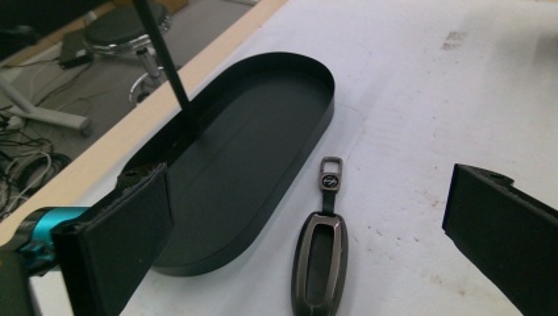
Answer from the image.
Input: Range to the car key fob at (319, 257)?
Output: The car key fob at (319, 257) sits about 23 centimeters away.
Input: need distance the spot at pixel (282, 59) to the car key fob at (319, 257)
Output: About 27 centimeters, straight-line.
Input: Determine the distance from the spot at pixel (30, 55) to the spot at pixel (540, 148).
Output: Estimated: 272 centimeters.
Input: Is the spot at pixel (95, 26) less than 200 centimeters out from the lens?
Output: yes
Input: Could you estimate how far the spot at pixel (42, 53) is from the camera?
Output: The spot at pixel (42, 53) sits about 201 centimeters away.
Input: What's the range from the camera to the spot at pixel (540, 148)?
Output: Maybe 28 centimeters.
Input: Depth reading at the spot at pixel (30, 55)?
Output: About 199 centimeters from the camera.
